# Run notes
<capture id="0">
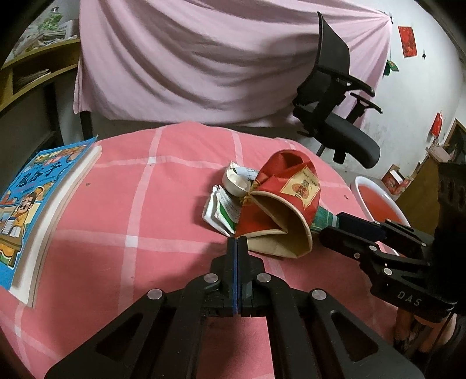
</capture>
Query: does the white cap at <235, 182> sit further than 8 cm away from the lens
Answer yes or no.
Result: Yes.
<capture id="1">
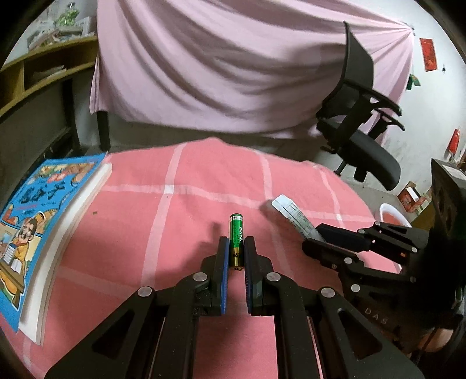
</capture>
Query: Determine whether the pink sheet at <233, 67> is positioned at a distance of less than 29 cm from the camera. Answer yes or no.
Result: No.
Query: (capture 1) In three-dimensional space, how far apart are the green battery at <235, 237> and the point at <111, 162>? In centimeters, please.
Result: 17.8
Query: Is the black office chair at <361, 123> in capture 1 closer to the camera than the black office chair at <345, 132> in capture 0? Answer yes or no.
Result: Yes.
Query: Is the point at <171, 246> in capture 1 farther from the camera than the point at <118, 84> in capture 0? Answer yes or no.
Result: No.
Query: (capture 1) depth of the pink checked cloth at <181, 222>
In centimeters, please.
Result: 14.2
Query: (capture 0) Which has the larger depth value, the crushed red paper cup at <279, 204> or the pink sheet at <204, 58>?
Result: pink sheet
